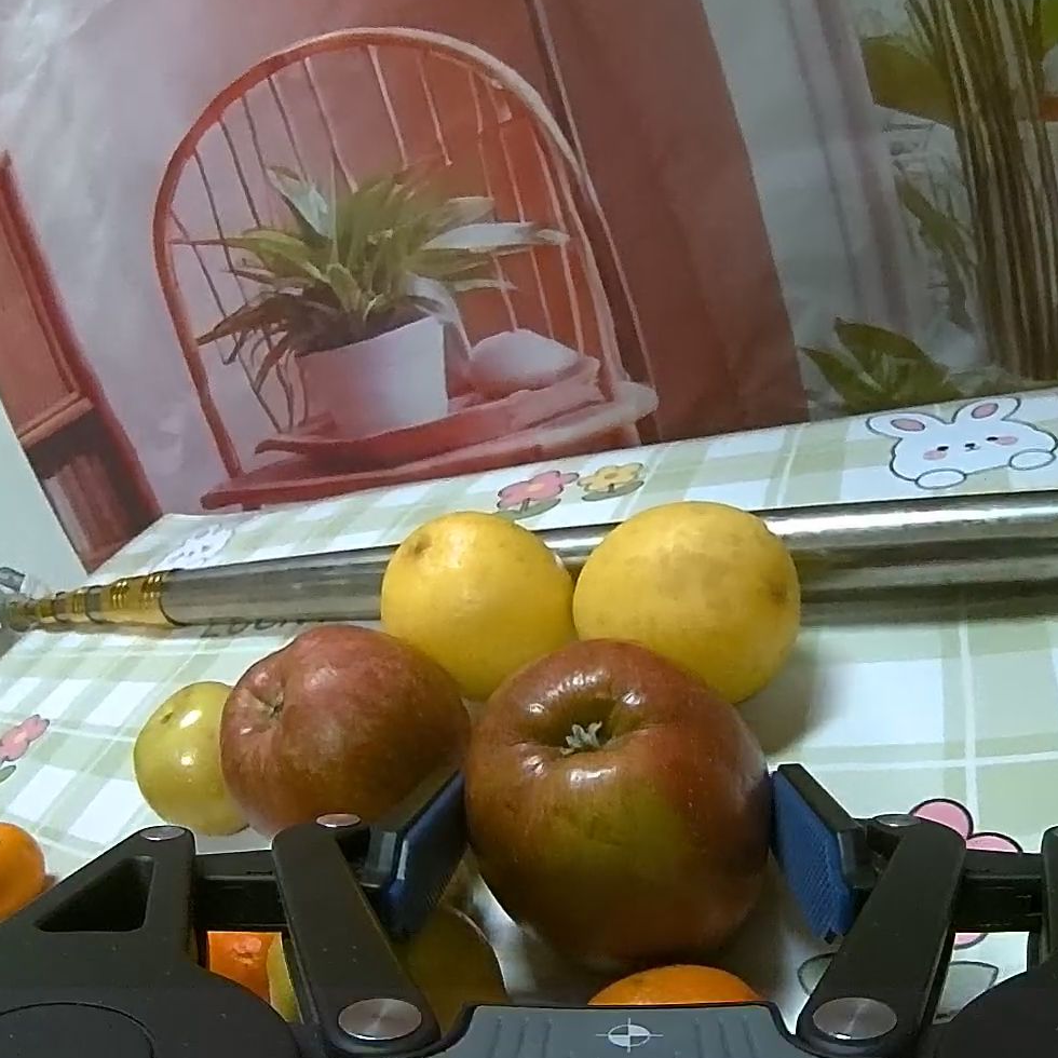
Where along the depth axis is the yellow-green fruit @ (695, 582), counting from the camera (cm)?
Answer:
19.3 cm
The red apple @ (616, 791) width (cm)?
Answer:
5.0 cm
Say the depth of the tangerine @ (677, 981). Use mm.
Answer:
116 mm
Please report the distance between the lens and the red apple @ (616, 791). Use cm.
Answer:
12.0 cm
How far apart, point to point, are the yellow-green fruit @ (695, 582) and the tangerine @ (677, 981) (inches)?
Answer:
3.9 in
